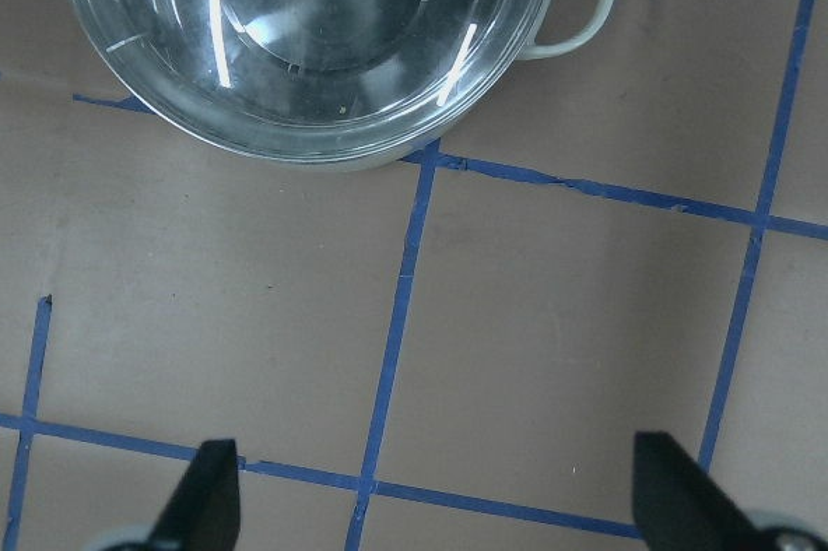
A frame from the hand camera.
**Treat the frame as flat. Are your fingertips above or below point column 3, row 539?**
above

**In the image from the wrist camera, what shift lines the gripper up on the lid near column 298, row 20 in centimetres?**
6.6 centimetres left, 15.2 centimetres up

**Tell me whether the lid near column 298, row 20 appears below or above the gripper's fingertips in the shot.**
above

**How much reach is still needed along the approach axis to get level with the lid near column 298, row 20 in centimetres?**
26.7 centimetres

